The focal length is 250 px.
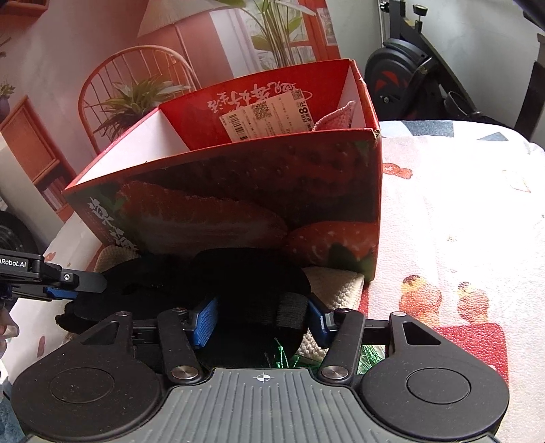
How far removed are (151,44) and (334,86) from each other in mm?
651

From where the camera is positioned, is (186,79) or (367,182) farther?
(186,79)

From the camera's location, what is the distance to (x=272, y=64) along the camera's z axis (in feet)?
2.299

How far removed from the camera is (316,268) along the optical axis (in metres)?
0.189

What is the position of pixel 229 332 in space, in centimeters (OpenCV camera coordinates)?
(-1.8, 5.6, 14.4)

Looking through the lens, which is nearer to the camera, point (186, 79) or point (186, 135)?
point (186, 135)

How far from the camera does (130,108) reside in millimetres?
681

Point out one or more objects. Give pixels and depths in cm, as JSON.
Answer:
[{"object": "exercise bike", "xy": [409, 78], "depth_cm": 71.1}]

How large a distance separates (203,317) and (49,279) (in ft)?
0.511

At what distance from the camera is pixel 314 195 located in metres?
0.142

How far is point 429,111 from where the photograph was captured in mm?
713

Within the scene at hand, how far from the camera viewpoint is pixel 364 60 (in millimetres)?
988

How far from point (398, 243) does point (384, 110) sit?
3.438ft

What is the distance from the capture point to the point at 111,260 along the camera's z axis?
253mm

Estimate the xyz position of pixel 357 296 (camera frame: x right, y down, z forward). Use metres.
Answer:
(0.069, 0.041, 0.168)

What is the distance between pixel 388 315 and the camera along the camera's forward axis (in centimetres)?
17.1

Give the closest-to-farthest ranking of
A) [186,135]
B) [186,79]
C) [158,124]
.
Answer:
[158,124] → [186,135] → [186,79]

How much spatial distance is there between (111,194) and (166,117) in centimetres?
24.6
